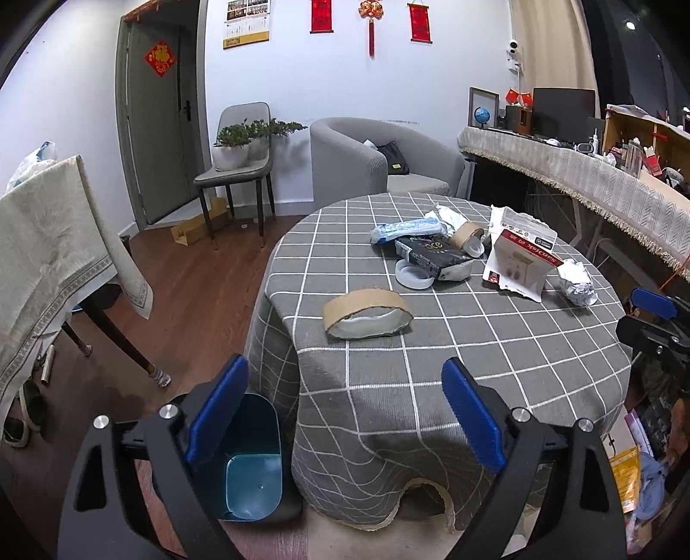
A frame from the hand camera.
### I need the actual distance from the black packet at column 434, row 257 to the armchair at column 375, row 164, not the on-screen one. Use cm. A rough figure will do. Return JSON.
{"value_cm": 76}

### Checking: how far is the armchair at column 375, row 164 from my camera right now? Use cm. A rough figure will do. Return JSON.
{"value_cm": 88}

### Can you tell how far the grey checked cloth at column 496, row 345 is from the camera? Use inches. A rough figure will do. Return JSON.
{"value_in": 7}

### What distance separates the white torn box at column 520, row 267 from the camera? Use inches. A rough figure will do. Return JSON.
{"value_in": 10}

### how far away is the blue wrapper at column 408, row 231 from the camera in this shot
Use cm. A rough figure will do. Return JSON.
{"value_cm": 27}

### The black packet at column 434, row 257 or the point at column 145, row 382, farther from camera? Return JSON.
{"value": "point at column 145, row 382"}

